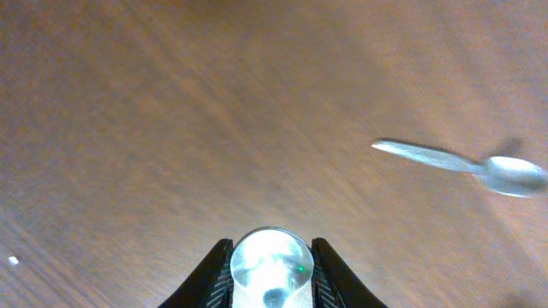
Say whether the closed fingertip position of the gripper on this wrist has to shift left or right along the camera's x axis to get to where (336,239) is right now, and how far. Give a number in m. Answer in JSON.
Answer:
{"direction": "right", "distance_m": 0.046}

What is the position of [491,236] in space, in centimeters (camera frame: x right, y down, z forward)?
(18.0, 6.8, 22.9)

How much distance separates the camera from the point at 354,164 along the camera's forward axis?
19.7 centimetres

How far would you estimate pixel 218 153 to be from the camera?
178mm

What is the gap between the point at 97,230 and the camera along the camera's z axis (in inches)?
6.74

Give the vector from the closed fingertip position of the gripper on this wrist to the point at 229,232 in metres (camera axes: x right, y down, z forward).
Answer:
(-0.030, 0.019, 0.092)

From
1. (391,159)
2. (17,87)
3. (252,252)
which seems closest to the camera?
(252,252)

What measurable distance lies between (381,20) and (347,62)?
0.123 feet

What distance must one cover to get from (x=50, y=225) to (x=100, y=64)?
0.10 metres

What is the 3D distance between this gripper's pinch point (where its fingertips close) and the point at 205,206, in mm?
97

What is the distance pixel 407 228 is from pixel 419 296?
0.203 feet

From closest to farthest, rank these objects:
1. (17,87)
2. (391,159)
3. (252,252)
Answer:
(252,252), (17,87), (391,159)

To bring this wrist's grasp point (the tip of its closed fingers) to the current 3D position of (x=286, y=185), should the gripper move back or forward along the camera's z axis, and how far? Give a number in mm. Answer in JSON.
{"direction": "forward", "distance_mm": 95}

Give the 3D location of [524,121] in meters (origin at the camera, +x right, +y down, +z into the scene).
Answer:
(0.198, -0.026, 0.218)

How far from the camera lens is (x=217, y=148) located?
0.583ft

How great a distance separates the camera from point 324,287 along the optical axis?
0.07 metres

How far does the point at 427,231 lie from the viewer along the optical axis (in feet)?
0.71

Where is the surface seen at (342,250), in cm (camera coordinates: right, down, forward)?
(5.0, 7.1, 20.5)

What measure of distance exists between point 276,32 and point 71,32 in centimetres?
11.7

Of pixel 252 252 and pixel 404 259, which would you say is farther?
pixel 404 259

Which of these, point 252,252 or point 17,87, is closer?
point 252,252

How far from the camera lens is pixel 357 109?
0.19m

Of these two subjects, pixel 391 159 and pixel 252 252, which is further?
pixel 391 159

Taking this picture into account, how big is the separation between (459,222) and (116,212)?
0.25 meters

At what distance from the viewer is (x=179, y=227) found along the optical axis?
180 mm

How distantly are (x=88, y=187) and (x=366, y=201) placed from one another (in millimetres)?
184

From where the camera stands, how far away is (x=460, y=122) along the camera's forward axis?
0.682ft
